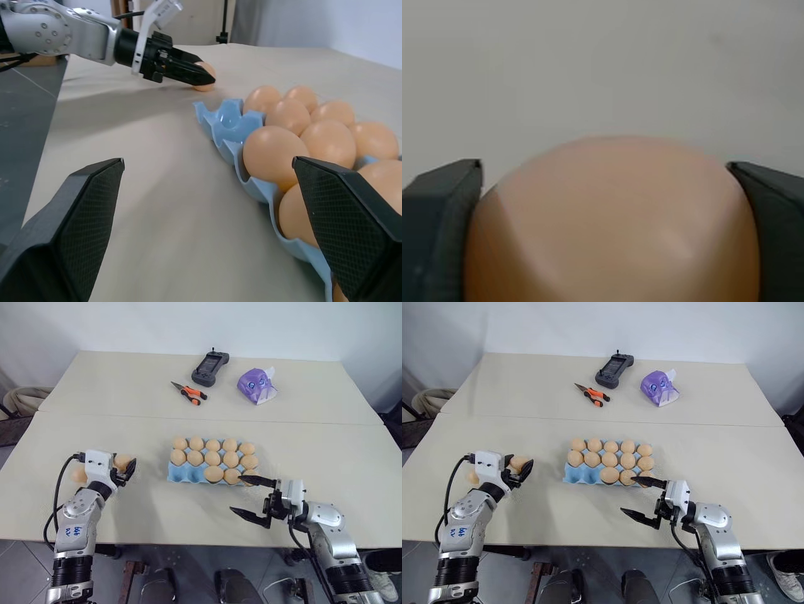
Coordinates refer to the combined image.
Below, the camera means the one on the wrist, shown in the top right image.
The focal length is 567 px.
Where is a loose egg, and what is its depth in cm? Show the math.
Pixel: (610, 258)
Opposite edges: (465, 263), (758, 263)
Span in the image = 758 - 465 = 293 px
True span ≈ 4.3 cm
Depth = focal length · true span / span in the image = 567 · 4.3 / 293 = 8.3 cm
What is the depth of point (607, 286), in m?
0.08
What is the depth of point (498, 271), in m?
0.08
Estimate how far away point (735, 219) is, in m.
0.08
